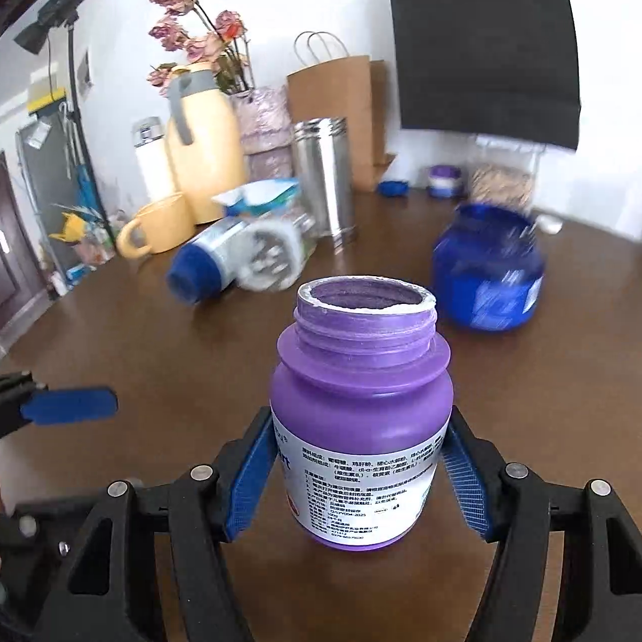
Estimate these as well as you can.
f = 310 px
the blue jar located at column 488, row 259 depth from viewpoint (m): 0.192
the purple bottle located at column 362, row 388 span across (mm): 54
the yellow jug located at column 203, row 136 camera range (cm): 39.0
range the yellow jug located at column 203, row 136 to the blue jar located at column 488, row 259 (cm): 48.0
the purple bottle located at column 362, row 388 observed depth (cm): 7.7
